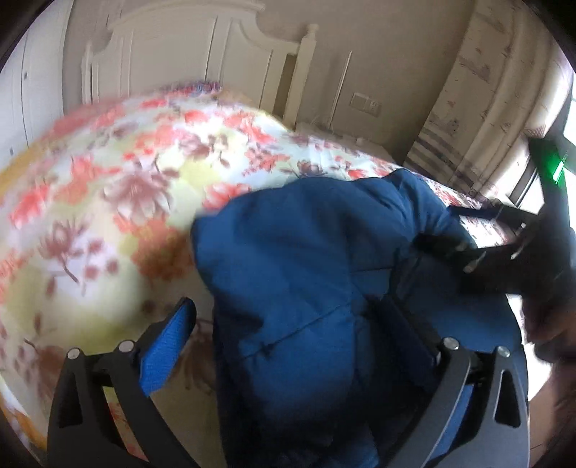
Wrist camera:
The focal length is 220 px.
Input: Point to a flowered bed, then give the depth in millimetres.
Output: (x=108, y=187), 163 millimetres
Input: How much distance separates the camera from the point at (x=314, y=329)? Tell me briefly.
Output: Estimated at 97 millimetres.
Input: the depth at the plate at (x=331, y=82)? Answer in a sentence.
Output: I can't answer that: there isn't a plate in the photo.
